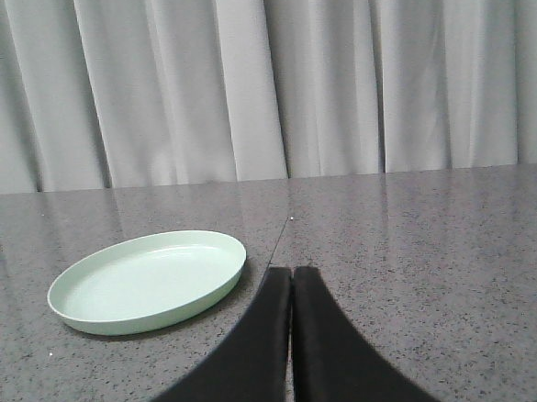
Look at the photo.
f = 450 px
Input: How far must the jaws travel forward to reach the level of the plate seen at <148, 281>? Use centimeters. Answer in a sentence.
Output: In the gripper's forward direction, the gap from the tips to the plate seen at <148, 281> measures 30.1 centimeters.
Input: Which direction and how far sideways to align the fingertips with the plate seen at <148, 281>? Use centimeters. Answer in a sentence.
Output: Measured sideways from the fingers, the position of the plate seen at <148, 281> is 14.6 centimeters to the left.
